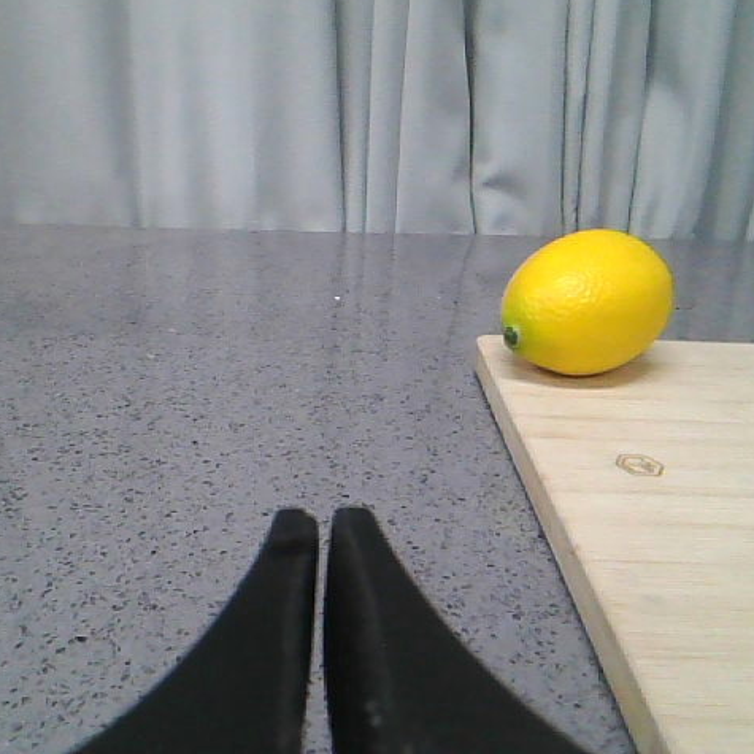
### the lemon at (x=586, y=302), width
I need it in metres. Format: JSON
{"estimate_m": 0.078}

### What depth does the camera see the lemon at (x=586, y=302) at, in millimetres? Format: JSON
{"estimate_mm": 347}

